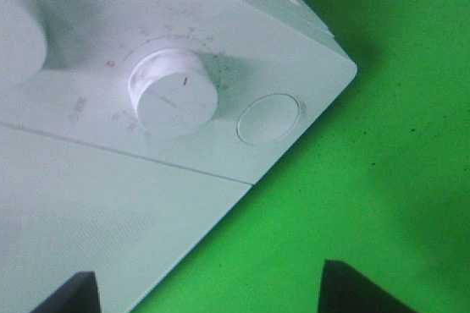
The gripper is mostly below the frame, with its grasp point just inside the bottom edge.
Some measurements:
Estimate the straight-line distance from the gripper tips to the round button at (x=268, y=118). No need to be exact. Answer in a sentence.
The round button at (x=268, y=118) is 13 cm away.
